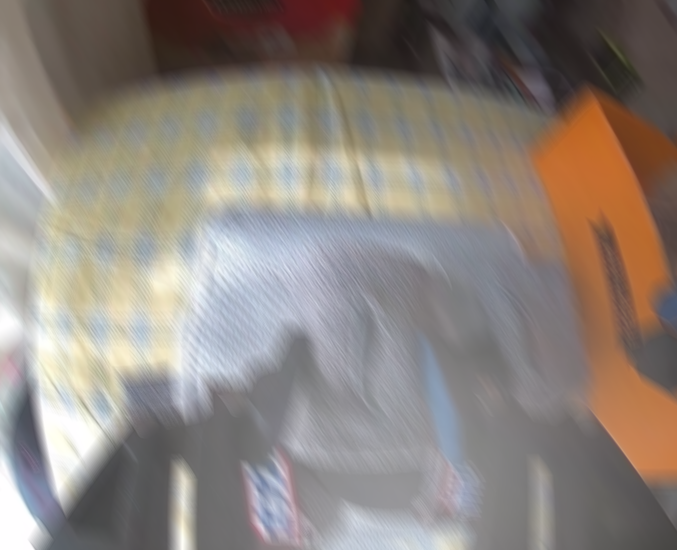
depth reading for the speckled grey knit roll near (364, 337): 0.109 m.
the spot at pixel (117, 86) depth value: 0.236 m.
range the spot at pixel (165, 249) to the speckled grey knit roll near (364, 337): 0.126 m.
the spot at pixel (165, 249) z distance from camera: 0.165 m.
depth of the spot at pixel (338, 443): 0.098 m.
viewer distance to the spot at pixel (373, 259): 0.122 m.
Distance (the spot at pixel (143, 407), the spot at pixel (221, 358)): 0.052 m.
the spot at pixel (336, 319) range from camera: 0.111 m.
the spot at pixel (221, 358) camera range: 0.133 m.
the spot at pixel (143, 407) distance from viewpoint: 0.126 m.
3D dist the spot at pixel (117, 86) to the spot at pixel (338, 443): 0.368 m.
